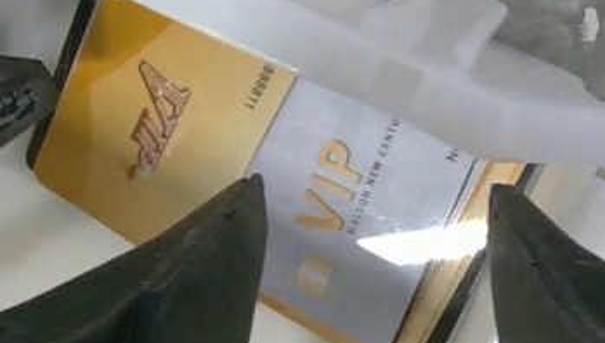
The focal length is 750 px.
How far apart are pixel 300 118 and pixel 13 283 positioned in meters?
0.086

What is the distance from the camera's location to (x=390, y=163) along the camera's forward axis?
0.616 ft

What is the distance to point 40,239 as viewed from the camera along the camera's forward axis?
8.57 inches

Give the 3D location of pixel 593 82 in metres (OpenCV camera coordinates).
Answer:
(0.071, -0.021, 0.174)

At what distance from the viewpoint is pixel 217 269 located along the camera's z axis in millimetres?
113

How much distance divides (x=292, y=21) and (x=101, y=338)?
0.183 feet

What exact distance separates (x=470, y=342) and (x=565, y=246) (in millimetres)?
105

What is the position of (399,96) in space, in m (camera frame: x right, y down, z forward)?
(0.015, -0.012, 0.113)

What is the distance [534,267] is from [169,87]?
0.129 meters

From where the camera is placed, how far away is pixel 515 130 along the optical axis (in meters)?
0.112

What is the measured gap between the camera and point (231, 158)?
0.202m

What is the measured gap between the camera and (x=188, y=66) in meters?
0.197

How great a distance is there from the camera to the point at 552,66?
17.6 cm

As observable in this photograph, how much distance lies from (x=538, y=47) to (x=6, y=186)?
151 millimetres

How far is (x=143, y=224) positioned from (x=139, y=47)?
50mm

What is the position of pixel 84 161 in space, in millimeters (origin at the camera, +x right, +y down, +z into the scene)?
(-59, -3, 217)

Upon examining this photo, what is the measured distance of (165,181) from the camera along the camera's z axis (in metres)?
0.211

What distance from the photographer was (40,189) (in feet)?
0.741
